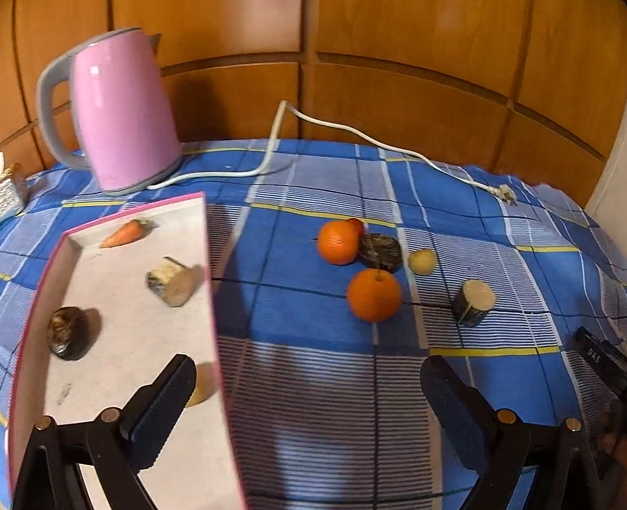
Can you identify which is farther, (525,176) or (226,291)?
(525,176)

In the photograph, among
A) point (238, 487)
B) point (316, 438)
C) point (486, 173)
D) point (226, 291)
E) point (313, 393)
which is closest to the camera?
point (238, 487)

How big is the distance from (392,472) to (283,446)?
7.0 centimetres

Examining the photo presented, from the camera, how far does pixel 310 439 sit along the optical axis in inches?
5.45

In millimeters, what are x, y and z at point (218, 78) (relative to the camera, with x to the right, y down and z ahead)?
(-163, -315, 393)

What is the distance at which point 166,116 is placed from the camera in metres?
0.315

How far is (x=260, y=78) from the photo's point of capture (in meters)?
0.397

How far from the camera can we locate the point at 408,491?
111 mm

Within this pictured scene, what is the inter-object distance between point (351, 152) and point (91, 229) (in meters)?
0.386

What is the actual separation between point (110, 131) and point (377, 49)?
413 millimetres

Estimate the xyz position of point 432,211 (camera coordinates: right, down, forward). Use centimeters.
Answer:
(15.3, -5.8, 33.0)

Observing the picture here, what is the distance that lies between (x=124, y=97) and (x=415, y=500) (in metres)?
0.482

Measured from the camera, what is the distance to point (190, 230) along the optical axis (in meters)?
0.266

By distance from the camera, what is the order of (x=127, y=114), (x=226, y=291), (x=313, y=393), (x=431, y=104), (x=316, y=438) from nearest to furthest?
(x=316, y=438) → (x=313, y=393) → (x=226, y=291) → (x=127, y=114) → (x=431, y=104)

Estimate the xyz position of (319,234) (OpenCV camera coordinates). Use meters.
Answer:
(0.005, -0.018, 0.240)

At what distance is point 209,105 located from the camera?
1.402ft

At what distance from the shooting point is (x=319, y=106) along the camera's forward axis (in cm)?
43.2

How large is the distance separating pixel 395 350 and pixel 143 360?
0.188 m

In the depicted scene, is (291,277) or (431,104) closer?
(291,277)

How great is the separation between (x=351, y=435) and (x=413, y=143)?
0.478 m

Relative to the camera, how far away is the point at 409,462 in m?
0.127

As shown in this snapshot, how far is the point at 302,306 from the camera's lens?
21.3 cm
